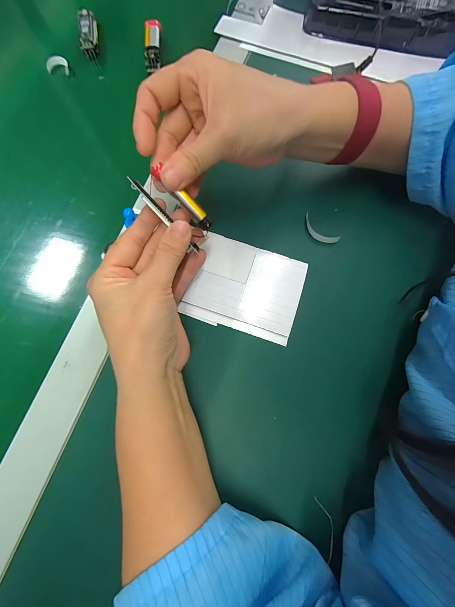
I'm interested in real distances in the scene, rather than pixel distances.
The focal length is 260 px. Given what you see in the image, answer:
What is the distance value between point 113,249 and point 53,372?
0.121m

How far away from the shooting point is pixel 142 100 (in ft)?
0.556

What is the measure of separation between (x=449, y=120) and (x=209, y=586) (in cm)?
33.4

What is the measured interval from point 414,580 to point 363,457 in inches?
3.35

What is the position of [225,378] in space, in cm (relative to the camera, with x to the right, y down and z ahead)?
(-0.2, 6.4, 22.1)

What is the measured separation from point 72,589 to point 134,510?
0.216 meters

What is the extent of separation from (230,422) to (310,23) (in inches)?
18.80

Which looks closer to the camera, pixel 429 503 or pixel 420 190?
pixel 429 503

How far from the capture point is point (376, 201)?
0.857ft

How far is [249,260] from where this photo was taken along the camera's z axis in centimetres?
24.2

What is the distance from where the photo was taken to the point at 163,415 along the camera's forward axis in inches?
6.22

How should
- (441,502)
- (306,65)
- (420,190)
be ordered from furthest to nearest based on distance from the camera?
(306,65) → (420,190) → (441,502)

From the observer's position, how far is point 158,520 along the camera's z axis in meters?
0.143

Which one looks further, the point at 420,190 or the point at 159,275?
the point at 420,190

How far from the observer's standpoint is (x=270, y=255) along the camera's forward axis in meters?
0.245

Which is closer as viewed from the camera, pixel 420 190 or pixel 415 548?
pixel 415 548

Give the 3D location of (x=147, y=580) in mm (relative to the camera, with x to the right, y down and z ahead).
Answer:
(-41, 142, 133)

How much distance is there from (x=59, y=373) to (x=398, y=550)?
0.840 feet

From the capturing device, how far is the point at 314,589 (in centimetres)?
16.4

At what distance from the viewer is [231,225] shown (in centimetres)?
25.6

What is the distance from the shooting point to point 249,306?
233 mm

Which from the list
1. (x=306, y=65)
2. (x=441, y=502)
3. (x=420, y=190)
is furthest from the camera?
(x=306, y=65)

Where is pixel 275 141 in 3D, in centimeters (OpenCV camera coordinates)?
(3.2, -10.9, 17.4)
